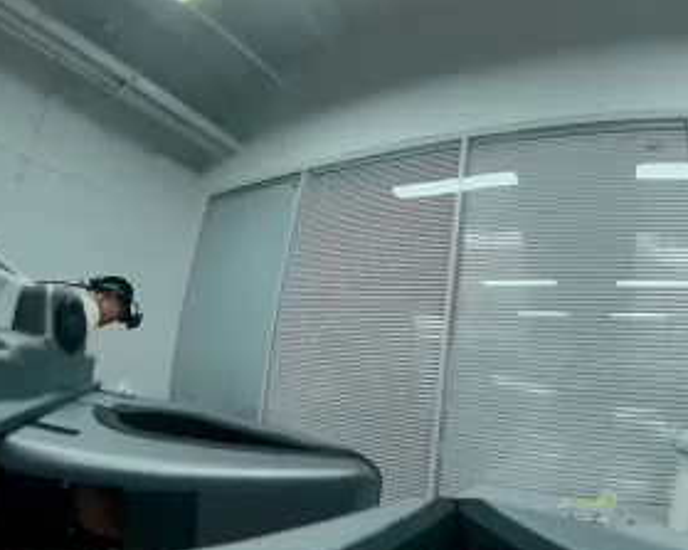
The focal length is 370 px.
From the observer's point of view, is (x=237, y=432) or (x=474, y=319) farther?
(x=474, y=319)

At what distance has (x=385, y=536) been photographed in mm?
77

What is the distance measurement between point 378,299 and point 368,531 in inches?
73.52

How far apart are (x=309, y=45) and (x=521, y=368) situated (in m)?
2.786

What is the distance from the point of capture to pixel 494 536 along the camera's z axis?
0.240 ft

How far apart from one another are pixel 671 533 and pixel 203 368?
283.0cm

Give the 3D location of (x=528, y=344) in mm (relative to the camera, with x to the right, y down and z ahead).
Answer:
(757, 286, 1396)

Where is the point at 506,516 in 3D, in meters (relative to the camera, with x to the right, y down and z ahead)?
(0.040, 0.065, 0.080)

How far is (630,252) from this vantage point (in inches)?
48.56

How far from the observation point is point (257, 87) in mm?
3243

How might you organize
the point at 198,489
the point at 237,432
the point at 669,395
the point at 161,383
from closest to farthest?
1. the point at 198,489
2. the point at 237,432
3. the point at 669,395
4. the point at 161,383

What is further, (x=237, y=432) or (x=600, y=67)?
(x=600, y=67)

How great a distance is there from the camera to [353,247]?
7.052 ft

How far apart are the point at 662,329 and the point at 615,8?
1.931 meters

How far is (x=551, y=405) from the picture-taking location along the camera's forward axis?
4.139ft

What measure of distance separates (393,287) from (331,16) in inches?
84.11

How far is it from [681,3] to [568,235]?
1692 mm

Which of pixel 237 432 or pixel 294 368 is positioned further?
pixel 294 368

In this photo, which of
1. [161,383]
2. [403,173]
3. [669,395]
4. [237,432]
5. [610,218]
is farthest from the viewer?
[161,383]

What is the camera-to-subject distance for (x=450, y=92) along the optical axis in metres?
2.074

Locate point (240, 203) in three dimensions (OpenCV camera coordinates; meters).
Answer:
(-0.815, -0.555, 3.028)

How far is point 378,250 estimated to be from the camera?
2.036 meters

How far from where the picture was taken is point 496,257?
1.601 metres
